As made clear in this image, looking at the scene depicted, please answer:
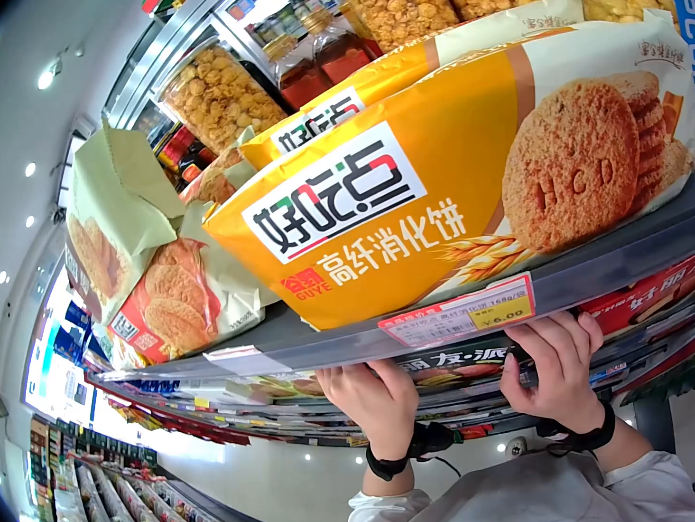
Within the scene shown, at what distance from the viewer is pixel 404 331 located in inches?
5.39

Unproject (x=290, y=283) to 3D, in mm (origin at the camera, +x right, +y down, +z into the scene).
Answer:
(-25, 10, 125)

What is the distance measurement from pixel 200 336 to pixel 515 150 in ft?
0.81

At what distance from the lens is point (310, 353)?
6.94 inches

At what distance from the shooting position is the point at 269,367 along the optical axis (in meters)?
0.20

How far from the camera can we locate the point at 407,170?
0.276 ft

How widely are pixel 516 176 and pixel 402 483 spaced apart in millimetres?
397

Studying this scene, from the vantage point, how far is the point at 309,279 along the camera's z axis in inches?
4.79

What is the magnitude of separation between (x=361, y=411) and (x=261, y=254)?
0.18 meters

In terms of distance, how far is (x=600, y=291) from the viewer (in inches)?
4.00

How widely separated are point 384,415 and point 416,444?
0.310ft

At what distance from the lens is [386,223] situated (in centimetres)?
9.9

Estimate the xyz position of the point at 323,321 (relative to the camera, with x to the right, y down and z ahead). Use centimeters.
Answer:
(-1.3, 3.0, 14.4)

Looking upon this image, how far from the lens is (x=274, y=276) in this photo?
4.88 inches

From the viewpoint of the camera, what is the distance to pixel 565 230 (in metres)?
0.09

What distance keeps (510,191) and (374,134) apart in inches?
1.91

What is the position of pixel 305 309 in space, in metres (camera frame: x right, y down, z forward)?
(-0.021, 0.024, 0.142)
